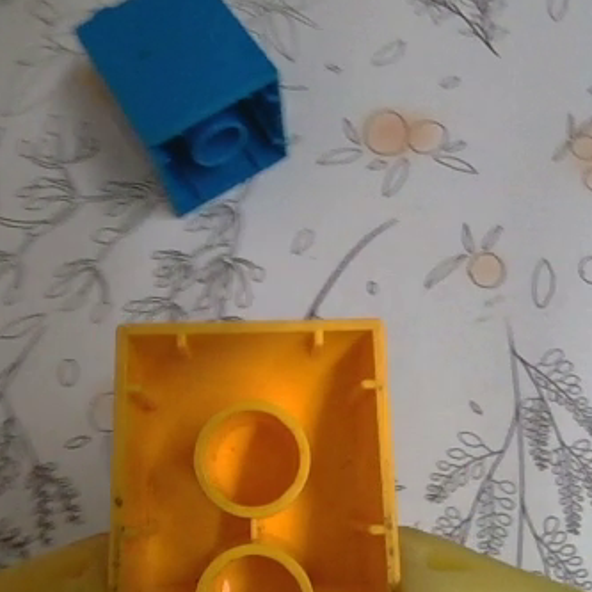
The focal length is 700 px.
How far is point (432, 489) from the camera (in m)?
0.140
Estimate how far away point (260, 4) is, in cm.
19.0
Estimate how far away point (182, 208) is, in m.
0.165
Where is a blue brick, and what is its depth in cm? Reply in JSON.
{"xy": [192, 82], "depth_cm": 14.4}
